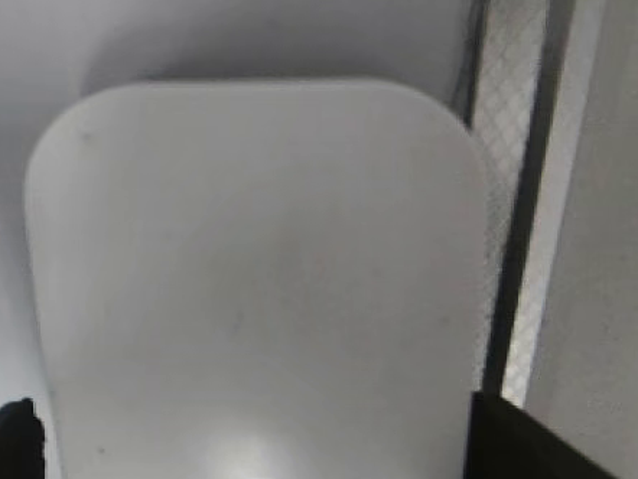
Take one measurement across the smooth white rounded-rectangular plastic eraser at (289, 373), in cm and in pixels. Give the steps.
Physical size: about 6.2 cm
Opposite edges: (49, 373), (474, 373)
Apparent size = 474 - 49 = 425 px
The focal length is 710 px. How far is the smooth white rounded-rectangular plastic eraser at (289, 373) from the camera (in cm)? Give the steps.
Depth = focal length * physical size / apparent size = 710 * 6.2 / 425 = 10.4 cm
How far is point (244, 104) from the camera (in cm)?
9.4
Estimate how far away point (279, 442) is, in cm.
10.8
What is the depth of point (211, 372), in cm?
10.4
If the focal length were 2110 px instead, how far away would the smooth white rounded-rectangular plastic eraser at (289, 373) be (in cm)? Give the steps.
Depth = focal length * physical size / apparent size = 2110 * 6.2 / 425 = 30.8 cm
